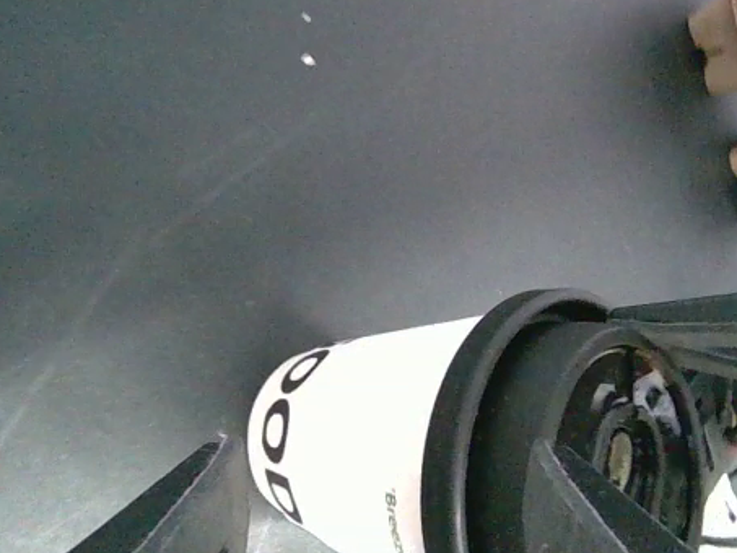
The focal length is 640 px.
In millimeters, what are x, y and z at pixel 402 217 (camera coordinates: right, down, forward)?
(15, -25, 271)

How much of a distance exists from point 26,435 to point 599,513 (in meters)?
0.163

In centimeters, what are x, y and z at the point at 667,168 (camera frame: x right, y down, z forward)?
(20.3, -7.3, 42.4)

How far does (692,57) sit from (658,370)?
40.9 centimetres

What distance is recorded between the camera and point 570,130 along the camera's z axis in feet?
1.168

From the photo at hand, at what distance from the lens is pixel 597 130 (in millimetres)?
375

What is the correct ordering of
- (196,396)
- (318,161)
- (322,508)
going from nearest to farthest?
(322,508) → (196,396) → (318,161)

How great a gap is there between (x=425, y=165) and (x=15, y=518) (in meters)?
0.198

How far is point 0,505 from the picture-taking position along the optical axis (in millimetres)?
173

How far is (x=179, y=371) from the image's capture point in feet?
0.678

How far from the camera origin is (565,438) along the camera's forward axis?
0.132 metres

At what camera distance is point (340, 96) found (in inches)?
10.09

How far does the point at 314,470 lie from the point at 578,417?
0.223ft

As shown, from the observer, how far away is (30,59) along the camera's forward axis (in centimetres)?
18.6

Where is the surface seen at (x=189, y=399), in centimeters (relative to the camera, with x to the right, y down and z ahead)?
(-5.7, 3.9, 20.8)

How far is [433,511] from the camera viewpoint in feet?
0.396

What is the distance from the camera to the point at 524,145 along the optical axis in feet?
1.079

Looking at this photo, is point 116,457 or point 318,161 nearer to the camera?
point 116,457

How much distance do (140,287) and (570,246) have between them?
0.233 m

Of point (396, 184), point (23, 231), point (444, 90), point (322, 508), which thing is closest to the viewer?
point (322, 508)

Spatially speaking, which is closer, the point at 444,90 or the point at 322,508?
the point at 322,508

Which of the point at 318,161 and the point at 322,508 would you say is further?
the point at 318,161

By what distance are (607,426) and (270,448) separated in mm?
100
